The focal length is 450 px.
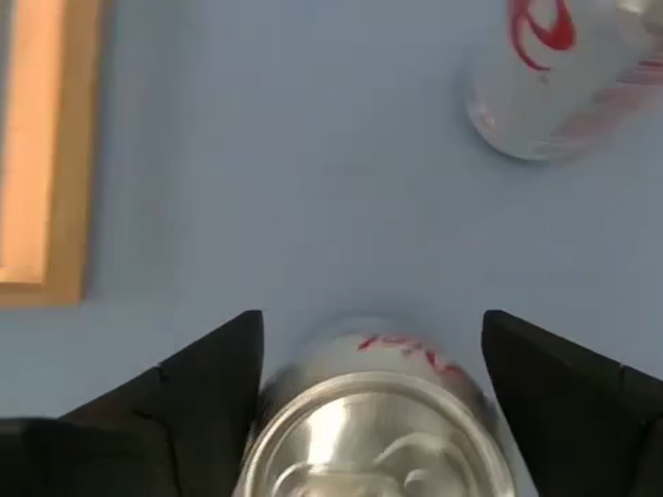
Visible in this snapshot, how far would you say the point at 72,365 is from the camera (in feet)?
0.672

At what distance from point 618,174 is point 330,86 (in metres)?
0.144

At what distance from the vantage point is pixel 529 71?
150 mm

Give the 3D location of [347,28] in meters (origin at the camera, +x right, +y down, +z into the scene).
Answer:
(0.008, -0.109, 0.220)

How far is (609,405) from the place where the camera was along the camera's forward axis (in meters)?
0.064

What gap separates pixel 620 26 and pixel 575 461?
0.105 meters

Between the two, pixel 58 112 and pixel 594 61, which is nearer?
pixel 594 61

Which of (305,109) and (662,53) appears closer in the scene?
(662,53)

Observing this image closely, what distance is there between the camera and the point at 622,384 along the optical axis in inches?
2.62

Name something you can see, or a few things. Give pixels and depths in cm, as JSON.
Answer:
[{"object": "silver can", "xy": [369, 435], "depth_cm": 8.4}]

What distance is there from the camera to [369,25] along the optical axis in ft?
0.723

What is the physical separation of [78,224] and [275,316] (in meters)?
0.101

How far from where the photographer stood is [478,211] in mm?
209

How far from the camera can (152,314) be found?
20.6 centimetres

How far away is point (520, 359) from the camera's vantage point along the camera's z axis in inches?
3.47

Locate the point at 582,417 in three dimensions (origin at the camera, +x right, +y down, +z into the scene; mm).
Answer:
(40, 27, 70)

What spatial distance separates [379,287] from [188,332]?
3.54 inches
